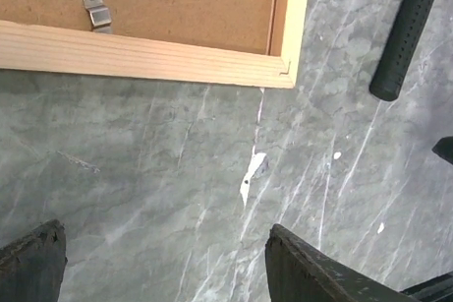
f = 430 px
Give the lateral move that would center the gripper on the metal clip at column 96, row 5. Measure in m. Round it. left by 0.03m
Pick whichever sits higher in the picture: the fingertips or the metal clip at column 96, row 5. the metal clip at column 96, row 5
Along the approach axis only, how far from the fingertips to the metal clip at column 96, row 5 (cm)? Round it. about 7cm
